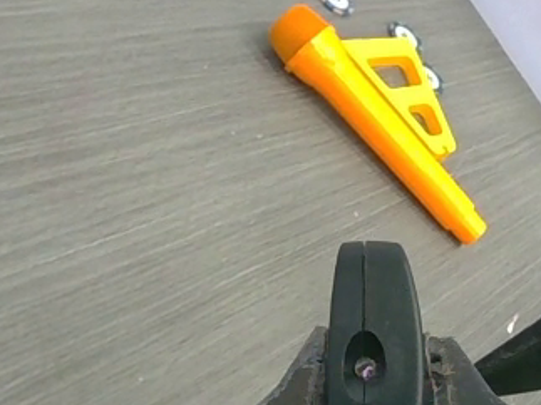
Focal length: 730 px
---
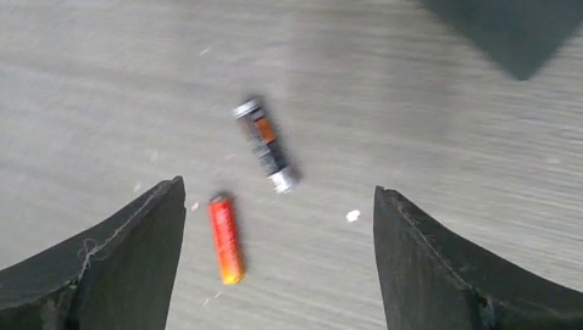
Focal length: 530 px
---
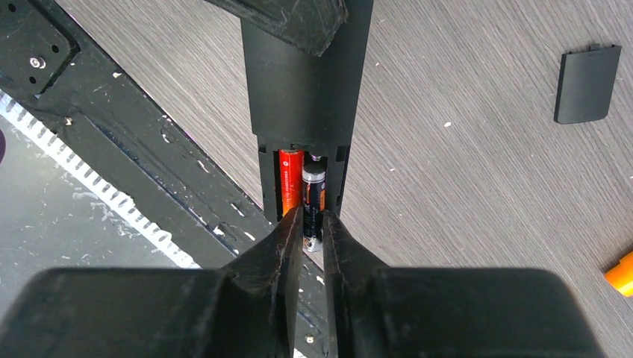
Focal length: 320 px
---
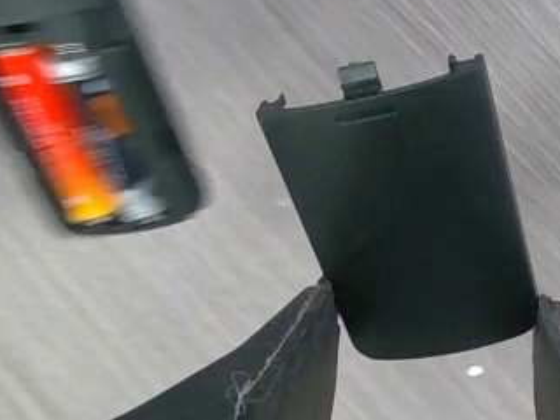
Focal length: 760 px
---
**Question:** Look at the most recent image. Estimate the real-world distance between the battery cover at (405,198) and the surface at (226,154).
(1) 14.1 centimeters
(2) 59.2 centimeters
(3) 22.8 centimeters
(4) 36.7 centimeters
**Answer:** (3)

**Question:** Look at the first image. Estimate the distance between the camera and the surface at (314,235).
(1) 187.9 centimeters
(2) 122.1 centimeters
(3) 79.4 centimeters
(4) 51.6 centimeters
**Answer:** (4)

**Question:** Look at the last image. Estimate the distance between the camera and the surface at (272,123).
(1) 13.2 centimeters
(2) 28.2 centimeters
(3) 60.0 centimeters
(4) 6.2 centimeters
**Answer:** (1)

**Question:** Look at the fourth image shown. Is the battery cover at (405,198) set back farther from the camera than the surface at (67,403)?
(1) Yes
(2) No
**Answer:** (2)

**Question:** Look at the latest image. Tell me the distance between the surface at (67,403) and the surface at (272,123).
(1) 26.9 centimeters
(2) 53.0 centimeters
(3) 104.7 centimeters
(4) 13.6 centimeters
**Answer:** (1)

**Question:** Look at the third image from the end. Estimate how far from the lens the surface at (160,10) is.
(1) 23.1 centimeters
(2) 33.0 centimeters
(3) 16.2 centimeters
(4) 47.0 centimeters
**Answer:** (1)

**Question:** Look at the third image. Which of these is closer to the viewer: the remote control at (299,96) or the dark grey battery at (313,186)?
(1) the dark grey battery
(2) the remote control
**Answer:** (2)

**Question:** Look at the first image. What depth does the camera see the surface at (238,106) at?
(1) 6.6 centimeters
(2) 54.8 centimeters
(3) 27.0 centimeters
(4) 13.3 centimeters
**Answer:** (2)

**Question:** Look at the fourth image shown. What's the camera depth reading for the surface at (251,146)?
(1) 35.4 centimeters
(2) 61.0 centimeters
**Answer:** (1)

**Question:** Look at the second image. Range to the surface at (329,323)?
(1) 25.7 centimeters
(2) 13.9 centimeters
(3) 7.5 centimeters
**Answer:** (1)

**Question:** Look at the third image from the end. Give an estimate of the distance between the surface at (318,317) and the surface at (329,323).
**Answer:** 0.6 centimeters

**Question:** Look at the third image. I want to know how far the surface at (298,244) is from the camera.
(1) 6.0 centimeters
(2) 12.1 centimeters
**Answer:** (2)

